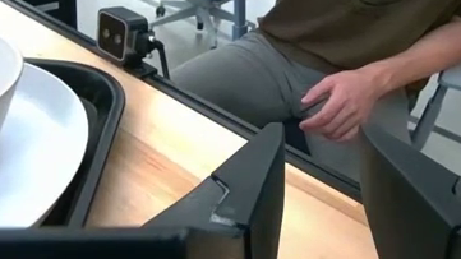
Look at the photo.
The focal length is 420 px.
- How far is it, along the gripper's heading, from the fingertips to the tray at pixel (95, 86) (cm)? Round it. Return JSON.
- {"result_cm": 24}
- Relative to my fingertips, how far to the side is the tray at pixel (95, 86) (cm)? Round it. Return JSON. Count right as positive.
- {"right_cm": -18}
